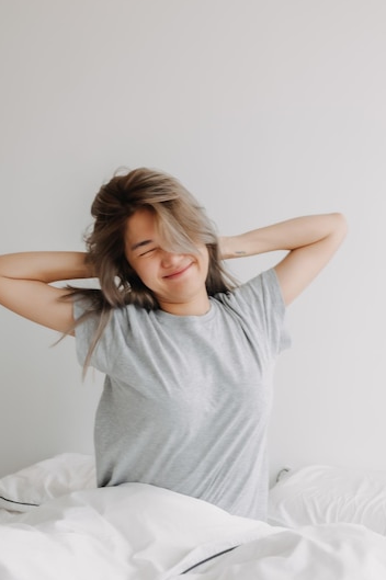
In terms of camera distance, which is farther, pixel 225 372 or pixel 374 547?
pixel 225 372

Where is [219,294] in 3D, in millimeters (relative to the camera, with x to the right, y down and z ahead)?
(62, 10, 1763)

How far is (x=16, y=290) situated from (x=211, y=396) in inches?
19.0

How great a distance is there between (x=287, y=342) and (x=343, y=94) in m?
0.76

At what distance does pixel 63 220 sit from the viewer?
224 centimetres

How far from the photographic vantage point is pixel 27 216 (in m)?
2.26

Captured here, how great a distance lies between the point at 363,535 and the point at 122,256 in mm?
797

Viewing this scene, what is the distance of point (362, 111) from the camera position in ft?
6.79

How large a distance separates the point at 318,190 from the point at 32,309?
0.89m

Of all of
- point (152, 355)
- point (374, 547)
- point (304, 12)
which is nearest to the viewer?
point (374, 547)

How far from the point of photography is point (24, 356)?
90.7 inches

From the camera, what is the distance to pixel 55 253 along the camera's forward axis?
1.70 meters

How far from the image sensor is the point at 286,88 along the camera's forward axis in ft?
6.89

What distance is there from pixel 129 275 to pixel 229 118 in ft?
2.23

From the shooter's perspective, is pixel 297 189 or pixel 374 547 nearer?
pixel 374 547

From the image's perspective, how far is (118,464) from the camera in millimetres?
1587

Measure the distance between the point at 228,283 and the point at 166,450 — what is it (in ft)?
1.46

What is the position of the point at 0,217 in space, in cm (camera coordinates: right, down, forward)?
(-58, -22, 227)

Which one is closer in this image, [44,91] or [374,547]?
[374,547]

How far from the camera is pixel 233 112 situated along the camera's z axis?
7.00 feet

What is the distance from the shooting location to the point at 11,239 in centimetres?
227

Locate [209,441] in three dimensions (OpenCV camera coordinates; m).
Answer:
(0.04, 0.31, 1.57)

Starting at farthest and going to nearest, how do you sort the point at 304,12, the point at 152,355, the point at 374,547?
the point at 304,12 > the point at 152,355 > the point at 374,547
